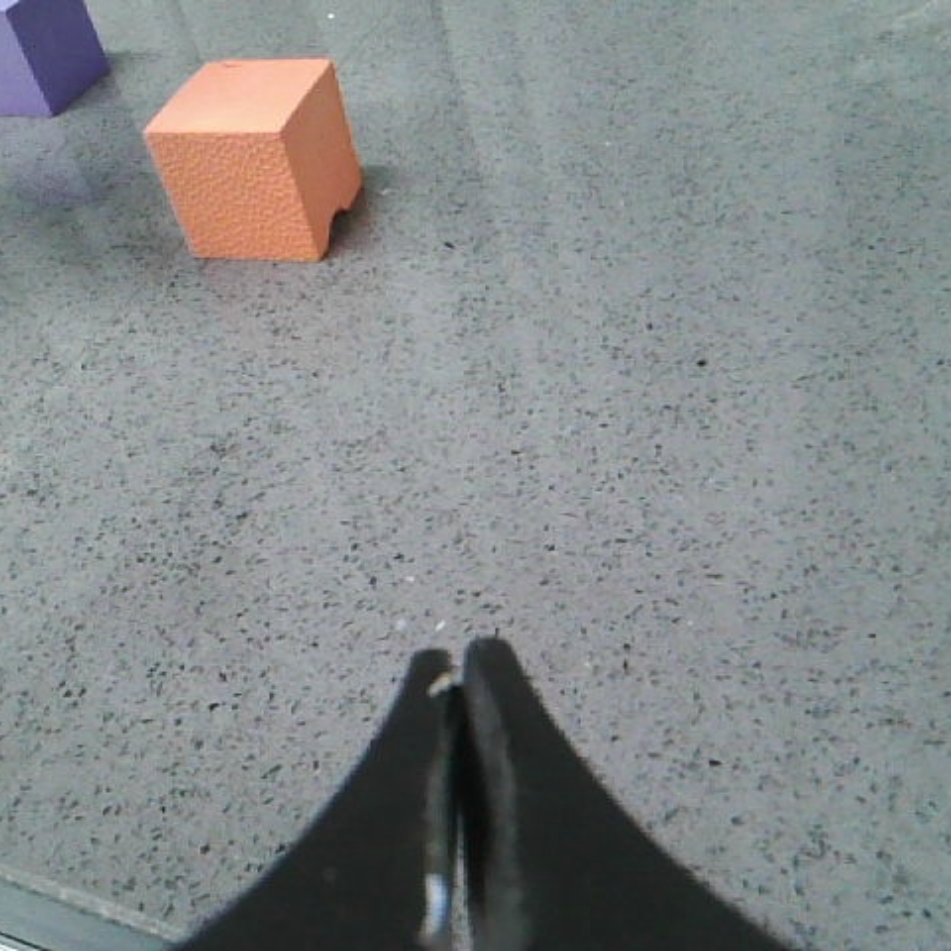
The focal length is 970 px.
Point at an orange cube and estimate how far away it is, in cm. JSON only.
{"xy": [250, 143], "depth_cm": 36.4}
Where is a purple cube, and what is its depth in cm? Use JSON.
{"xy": [20, 58], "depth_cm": 53.4}
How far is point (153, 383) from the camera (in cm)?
35.8
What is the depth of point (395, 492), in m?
0.29
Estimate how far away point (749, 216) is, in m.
0.36
